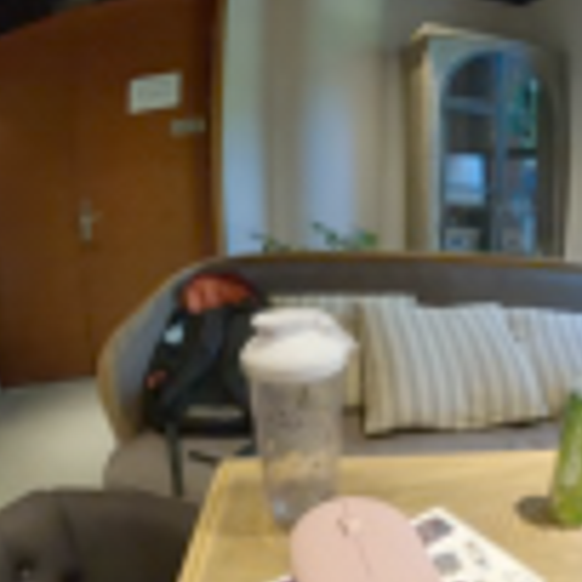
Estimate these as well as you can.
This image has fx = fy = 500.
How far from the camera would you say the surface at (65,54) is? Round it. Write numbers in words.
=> Two hundred seventy-eight centimetres
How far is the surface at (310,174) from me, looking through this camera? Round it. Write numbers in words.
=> Two hundred eighty-eight centimetres
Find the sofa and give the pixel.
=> (430,282)
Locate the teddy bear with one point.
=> Teddy bear not found
